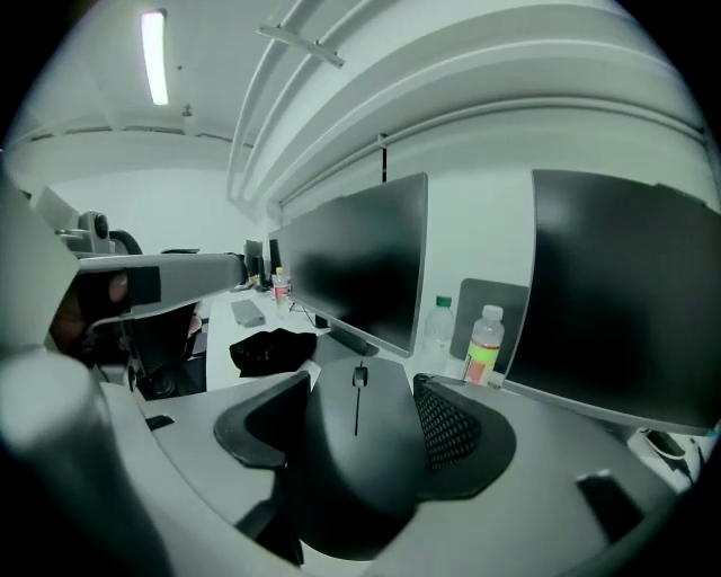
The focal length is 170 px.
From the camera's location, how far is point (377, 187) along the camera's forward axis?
29.4 cm

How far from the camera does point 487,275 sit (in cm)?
56.3

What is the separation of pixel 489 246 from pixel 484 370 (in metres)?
0.48

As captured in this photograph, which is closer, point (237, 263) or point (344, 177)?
point (237, 263)

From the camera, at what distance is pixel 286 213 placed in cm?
192.8

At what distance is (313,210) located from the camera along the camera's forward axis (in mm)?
469

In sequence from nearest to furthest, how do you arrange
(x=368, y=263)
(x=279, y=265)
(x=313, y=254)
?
(x=368, y=263)
(x=313, y=254)
(x=279, y=265)

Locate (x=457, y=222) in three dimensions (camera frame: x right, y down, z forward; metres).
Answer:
(0.399, -0.279, 0.621)

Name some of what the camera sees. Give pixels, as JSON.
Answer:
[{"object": "mouse", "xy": [354, 451]}]

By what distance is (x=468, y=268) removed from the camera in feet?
2.02

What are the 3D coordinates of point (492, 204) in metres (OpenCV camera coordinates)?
(0.498, -0.324, 0.509)

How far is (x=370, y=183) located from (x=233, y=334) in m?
1.06

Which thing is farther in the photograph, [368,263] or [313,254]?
[313,254]

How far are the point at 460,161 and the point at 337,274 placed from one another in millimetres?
714

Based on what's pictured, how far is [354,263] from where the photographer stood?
360 millimetres

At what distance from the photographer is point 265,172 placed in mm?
1569

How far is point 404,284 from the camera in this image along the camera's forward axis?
0.907ft

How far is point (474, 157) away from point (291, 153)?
1.43 meters
